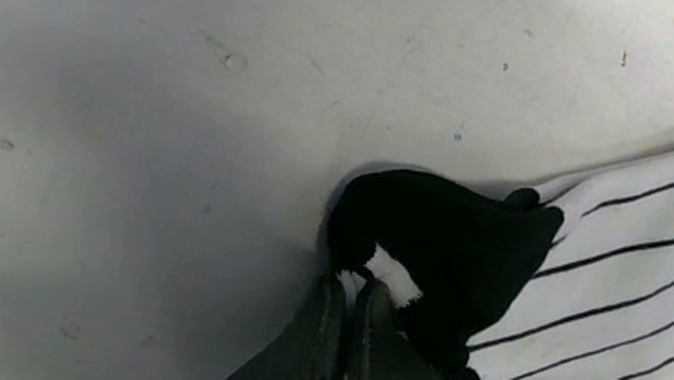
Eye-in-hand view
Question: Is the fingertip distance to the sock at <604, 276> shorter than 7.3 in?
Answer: yes

